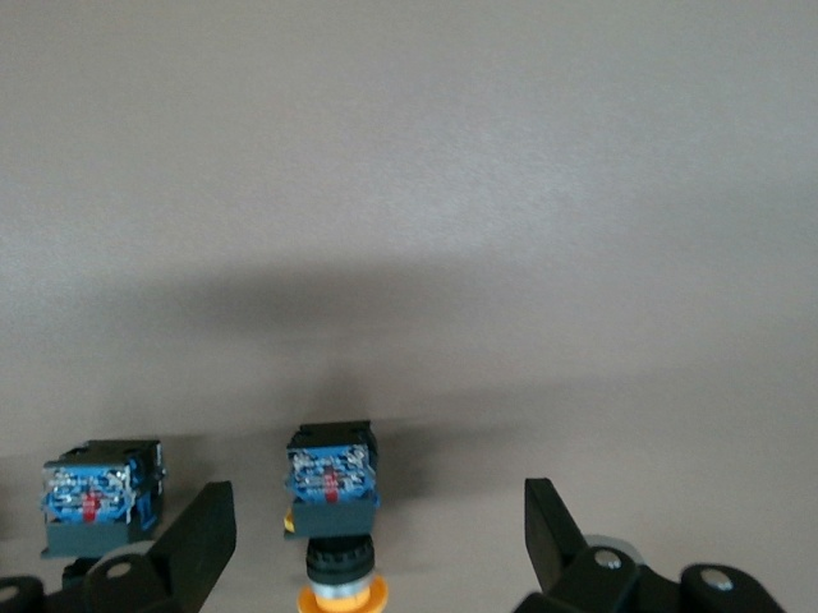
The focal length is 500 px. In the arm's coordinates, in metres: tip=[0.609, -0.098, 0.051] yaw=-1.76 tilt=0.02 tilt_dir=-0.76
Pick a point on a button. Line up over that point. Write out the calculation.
Button: at (332, 485)
Where the gripper would land: (385, 424)
Offset right in the image ≈ -0.021 m
Offset up in the image ≈ -0.016 m
Image right, in the arm's axes = (cos(yaw), sin(yaw)) = (cos(-1.76), sin(-1.76)) = (-0.188, -0.982)
Image up, in the arm's axes = (-sin(yaw), cos(yaw)) = (0.982, -0.188)
Move = offset right × image right + offset up × image up = -0.021 × (-0.188, -0.982) + (-0.016) × (0.982, -0.188) = (-0.012, 0.024) m
Goal = tip + move = (0.609, -0.098) + (-0.012, 0.024) = (0.597, -0.074) m
Length of the move = √((-0.012)² + 0.024²) = 0.027 m
Lined up before the move (within 0.02 m)? 0.027 ≥ 0.02, so no
